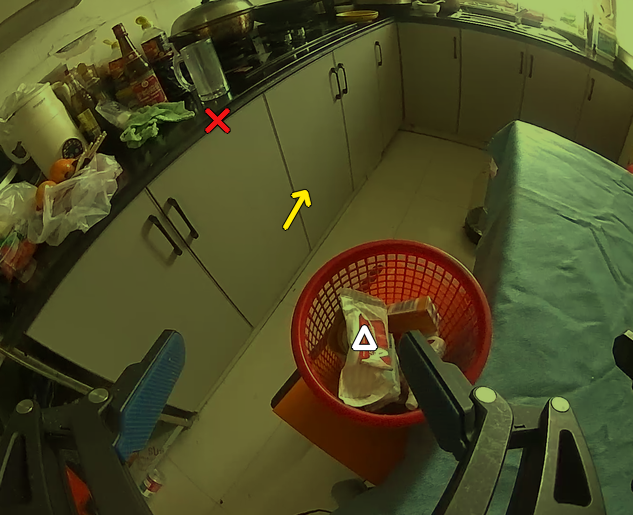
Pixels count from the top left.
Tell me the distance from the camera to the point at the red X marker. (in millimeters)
579
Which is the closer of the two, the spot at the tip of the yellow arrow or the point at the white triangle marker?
point at the white triangle marker
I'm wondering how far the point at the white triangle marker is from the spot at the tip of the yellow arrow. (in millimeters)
800
